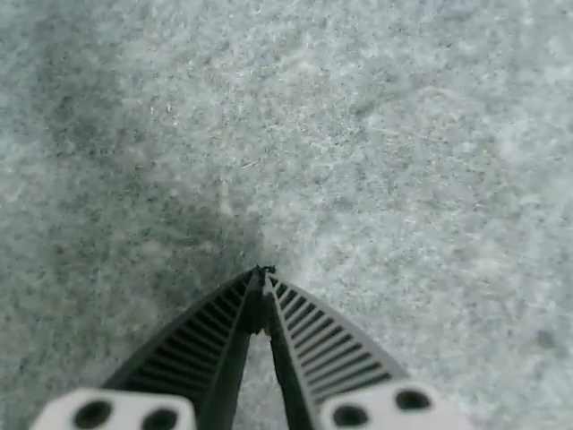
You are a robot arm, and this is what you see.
Could you estimate how far pixel <474, 265> is from the camera?
13.0 cm
Find how much deeper pixel <8, 368> is than pixel <313, 348> in this image.
4.3 cm
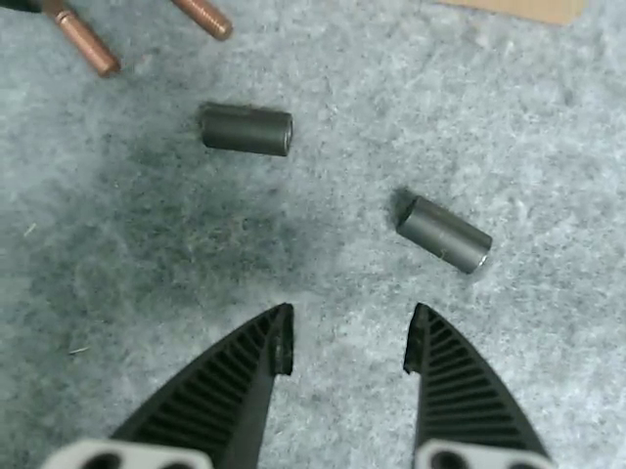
Could you estimate how far pixel <475, 329> is from the camera?
17.6 cm
